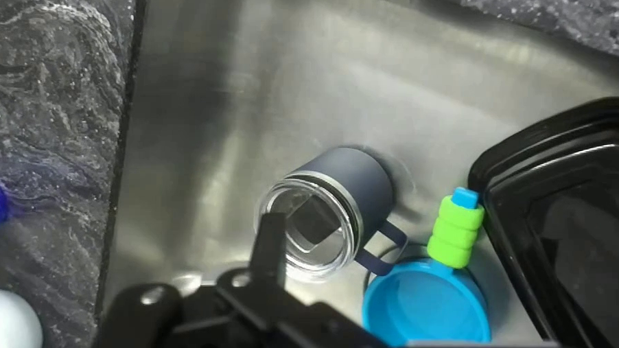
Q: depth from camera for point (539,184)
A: 0.371 meters
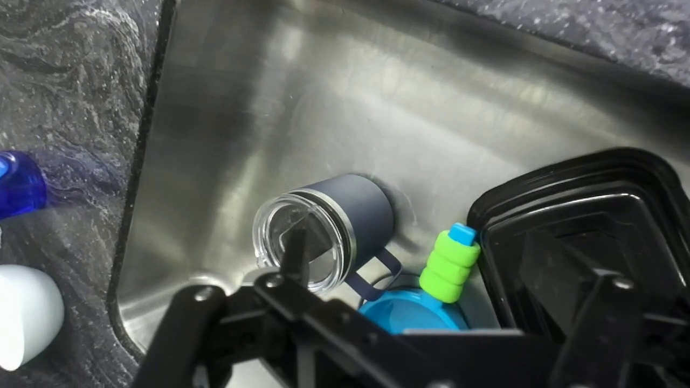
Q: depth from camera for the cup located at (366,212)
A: 0.338 meters
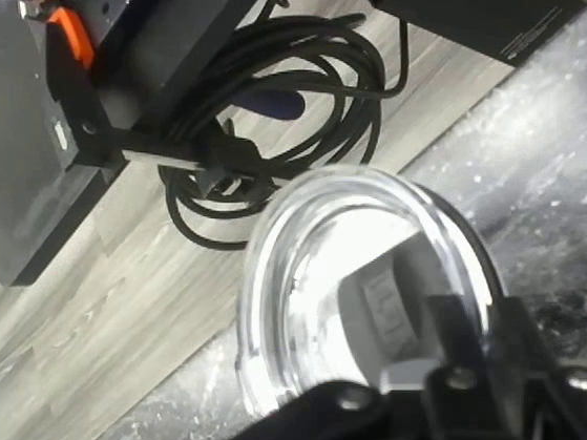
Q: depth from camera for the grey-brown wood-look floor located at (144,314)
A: 1.706 meters
